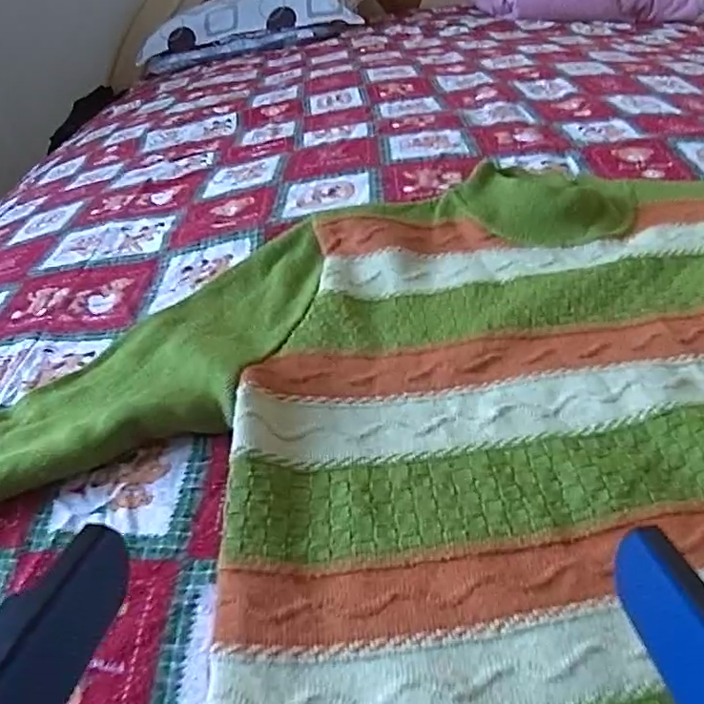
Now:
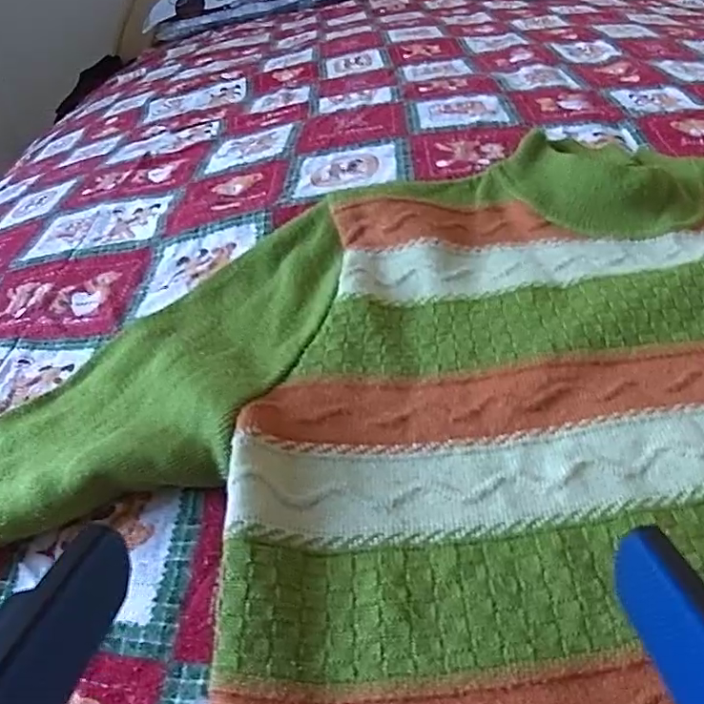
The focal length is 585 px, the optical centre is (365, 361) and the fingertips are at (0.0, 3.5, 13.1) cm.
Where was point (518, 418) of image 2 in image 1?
[458, 377]
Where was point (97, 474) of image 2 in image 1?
[128, 420]
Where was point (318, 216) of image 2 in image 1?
[303, 231]
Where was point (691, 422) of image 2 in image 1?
[596, 377]
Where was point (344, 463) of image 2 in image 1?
[324, 409]
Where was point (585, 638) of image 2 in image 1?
[506, 525]
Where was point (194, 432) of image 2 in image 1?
[205, 389]
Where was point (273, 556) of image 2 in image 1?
[268, 471]
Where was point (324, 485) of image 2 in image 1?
[308, 424]
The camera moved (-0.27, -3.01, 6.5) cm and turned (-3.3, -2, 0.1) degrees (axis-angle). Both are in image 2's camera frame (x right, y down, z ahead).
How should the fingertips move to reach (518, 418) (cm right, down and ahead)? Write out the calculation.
Same point in image 1: (458, 377)
Lens distortion: small
Without the rotation = (458, 377) rotated by (3.3, 2, -0.1) degrees = (479, 343)
Shift in y = 343 − 418 = -75 px
Pixels from centre = 343 − 361 = -18 px
Depth = (focal length × move down − pixels from centre × move ahead) / shift = (585 × (-3.01) − (-18) × 6.5) / (-75) = (-1760.85 − (-117)) / (-75) = -1643.85 / (-75) = 21.9 cm
Right of the camera ≈ 5.9 cm
Down from the camera ≈ 2.2 cm
Offset = (right, down, depth) − fingertips = (5.9, 2.2, 21.9) − (0.0, 3.5, 13.1) = (5.9, -1.3, 8.8) cm
If I closed now, would that point be between the fingertips? no
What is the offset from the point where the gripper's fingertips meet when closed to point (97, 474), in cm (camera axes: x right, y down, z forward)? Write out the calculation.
Same point in image 1: (128, 420)
Lens distortion: too large to triangulate
Depth ≈ 20.9 cm
Right of the camera ≈ -10.5 cm
Down from the camera ≈ 4.4 cm
Offset = (right, down, depth) − fingertips = (-10.5, 4.4, 20.9) − (0.0, 3.5, 13.1) = (-10.5, 0.9, 7.8) cm
If I closed now, would that point be between the fingertips? no
